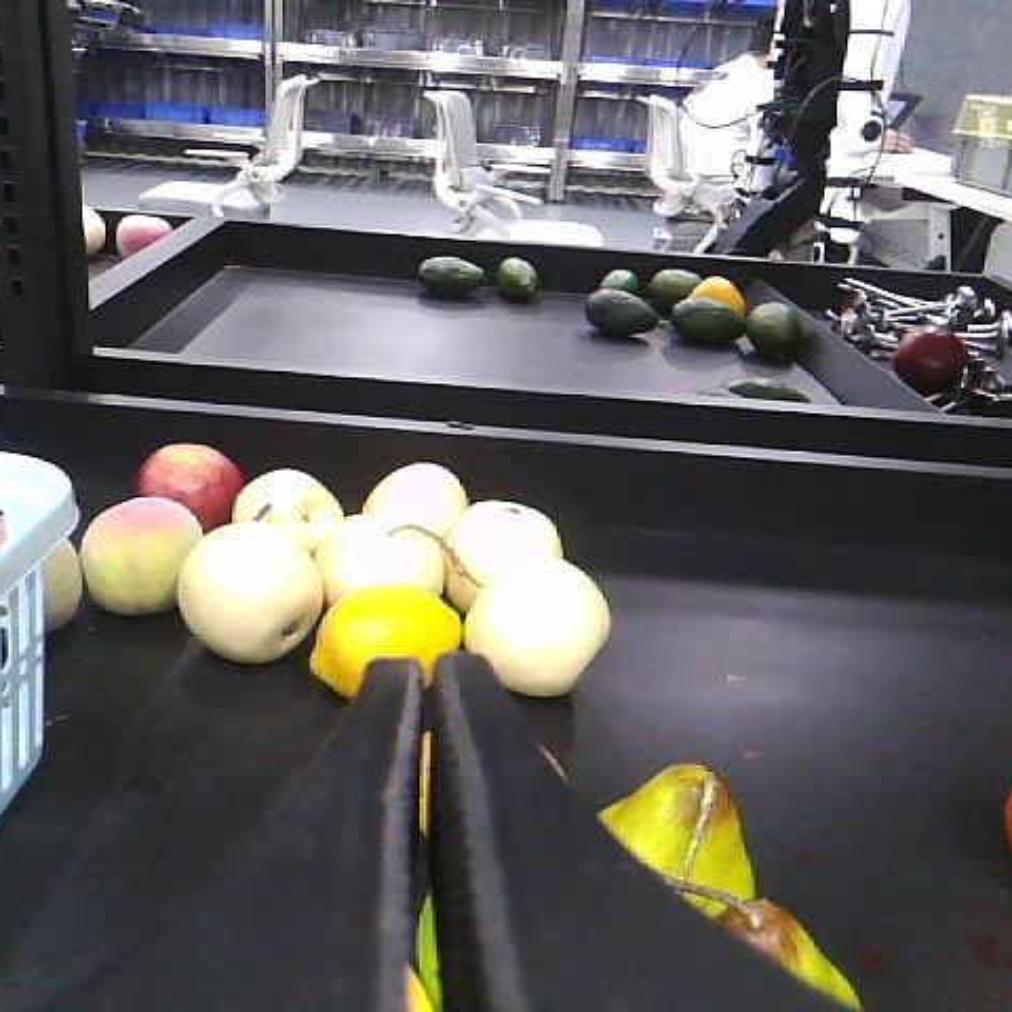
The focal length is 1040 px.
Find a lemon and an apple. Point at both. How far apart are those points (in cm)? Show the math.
Lemon: at (395, 620), depth ≈ 58.6 cm
Apple: at (249, 585), depth ≈ 60.2 cm
Offset in the image plane ≈ 8.6 cm
Depth offset = 60.2 − 58.6 = 1.6 cm
Distance = √(offset in the image plane² + depth offset²) = √(8.6² + 1.6²) = 8.7 cm
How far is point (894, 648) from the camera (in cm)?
69.5
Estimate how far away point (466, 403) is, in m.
0.93
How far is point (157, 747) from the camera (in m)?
0.56
